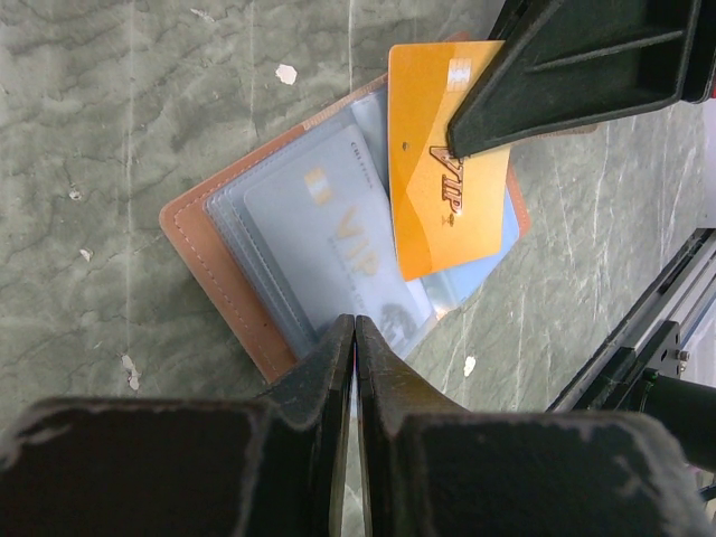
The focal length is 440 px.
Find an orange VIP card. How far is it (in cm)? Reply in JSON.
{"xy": [445, 198], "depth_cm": 16.9}
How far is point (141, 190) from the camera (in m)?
0.121
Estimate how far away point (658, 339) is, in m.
0.390
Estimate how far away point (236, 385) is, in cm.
14.4
